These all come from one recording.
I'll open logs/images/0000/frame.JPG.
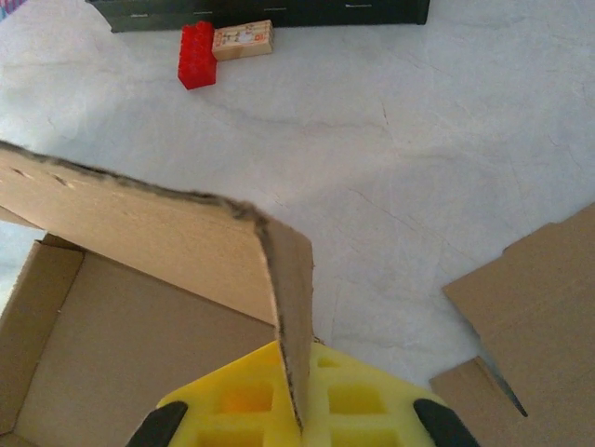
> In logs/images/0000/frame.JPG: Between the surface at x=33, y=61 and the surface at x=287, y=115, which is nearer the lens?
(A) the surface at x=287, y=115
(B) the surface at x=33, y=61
(A) the surface at x=287, y=115
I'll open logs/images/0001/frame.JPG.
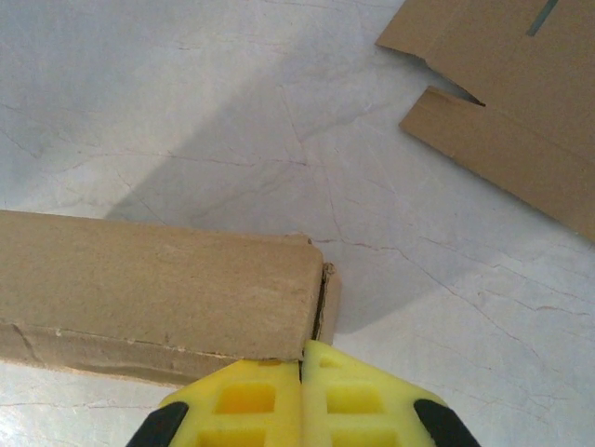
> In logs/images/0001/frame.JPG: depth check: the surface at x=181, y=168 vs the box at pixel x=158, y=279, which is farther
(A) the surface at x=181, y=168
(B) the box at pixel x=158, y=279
(A) the surface at x=181, y=168
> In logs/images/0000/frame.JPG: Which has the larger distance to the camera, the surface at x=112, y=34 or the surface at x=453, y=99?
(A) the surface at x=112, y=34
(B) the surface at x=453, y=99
(A) the surface at x=112, y=34
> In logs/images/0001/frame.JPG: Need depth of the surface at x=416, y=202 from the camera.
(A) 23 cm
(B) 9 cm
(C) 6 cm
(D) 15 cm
(A) 23 cm
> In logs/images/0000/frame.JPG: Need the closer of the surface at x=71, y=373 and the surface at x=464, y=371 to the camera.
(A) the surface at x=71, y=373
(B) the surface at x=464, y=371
(B) the surface at x=464, y=371
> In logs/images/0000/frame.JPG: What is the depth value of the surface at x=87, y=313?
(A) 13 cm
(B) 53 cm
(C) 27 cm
(C) 27 cm
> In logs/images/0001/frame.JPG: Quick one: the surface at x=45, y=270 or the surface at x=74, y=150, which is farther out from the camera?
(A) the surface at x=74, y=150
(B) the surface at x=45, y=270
(A) the surface at x=74, y=150
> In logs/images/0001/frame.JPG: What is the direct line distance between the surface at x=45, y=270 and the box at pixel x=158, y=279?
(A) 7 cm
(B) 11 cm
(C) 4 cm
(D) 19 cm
(C) 4 cm
